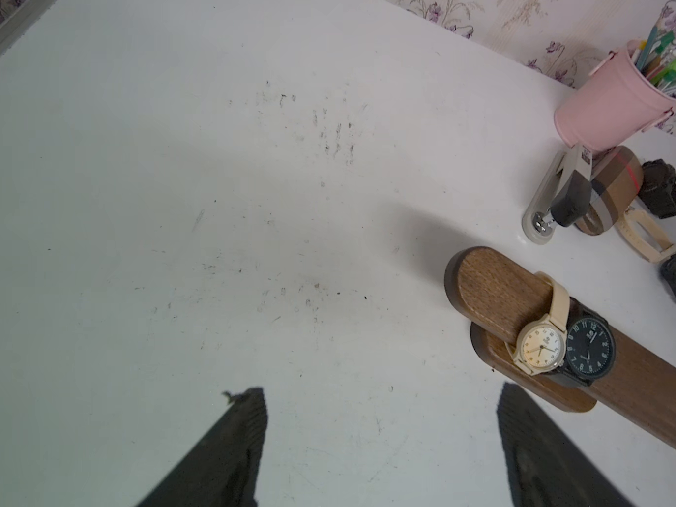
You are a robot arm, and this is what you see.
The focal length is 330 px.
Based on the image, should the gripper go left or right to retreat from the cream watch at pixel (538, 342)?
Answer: Left
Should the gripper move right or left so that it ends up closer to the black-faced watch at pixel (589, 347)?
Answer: Right
